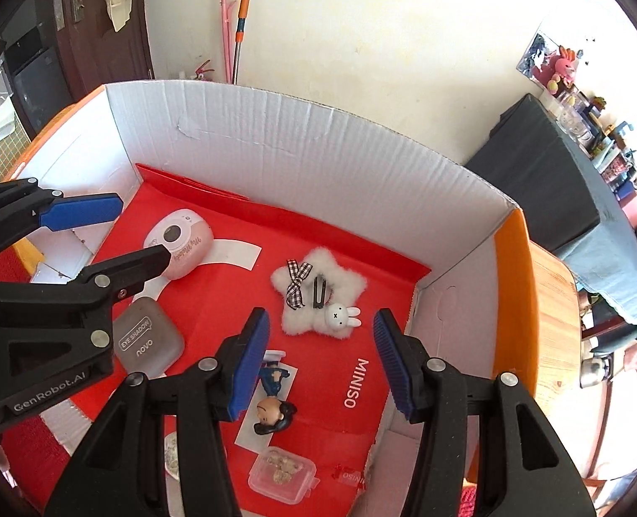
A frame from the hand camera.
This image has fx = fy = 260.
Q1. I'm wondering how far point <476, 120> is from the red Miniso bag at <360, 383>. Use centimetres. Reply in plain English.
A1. Straight line: 114.3 centimeters.

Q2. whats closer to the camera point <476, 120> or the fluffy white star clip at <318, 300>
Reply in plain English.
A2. The fluffy white star clip at <318, 300> is nearer.

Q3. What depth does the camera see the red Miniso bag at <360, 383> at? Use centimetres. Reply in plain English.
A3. The camera is 15.5 centimeters from the red Miniso bag at <360, 383>.

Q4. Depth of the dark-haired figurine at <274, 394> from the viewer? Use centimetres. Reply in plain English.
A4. I'd say 13.3 centimeters.

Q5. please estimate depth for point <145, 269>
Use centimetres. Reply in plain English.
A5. Looks like 10.4 centimeters.

